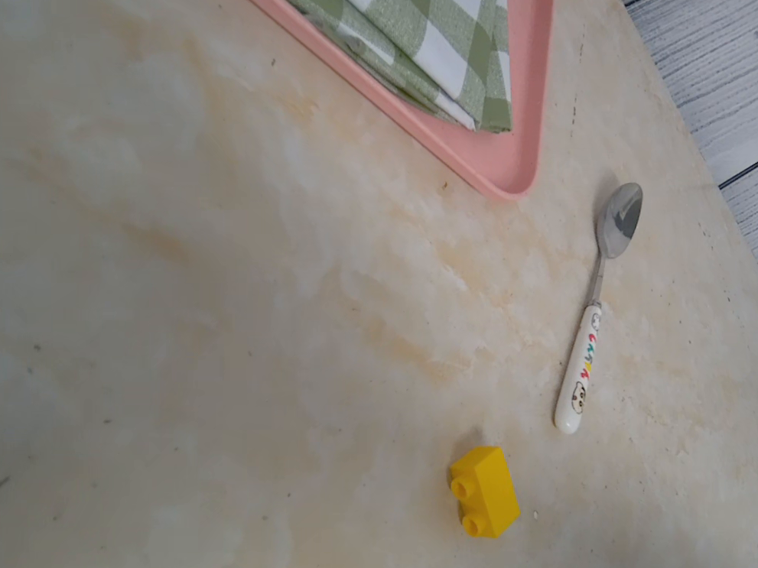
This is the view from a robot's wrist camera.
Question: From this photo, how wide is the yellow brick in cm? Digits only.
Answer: 2.6

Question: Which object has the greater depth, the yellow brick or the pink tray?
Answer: pink tray

